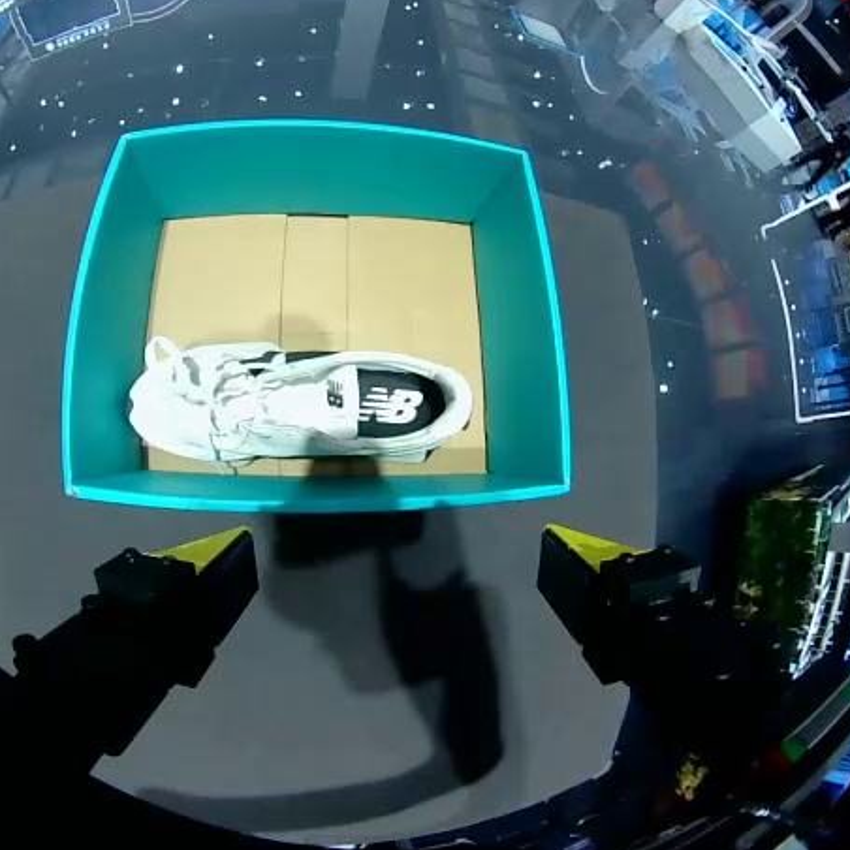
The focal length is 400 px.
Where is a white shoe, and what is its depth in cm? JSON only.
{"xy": [305, 407], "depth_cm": 28.0}
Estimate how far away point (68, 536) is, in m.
0.301
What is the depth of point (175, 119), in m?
0.380
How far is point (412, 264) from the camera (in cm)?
41.5
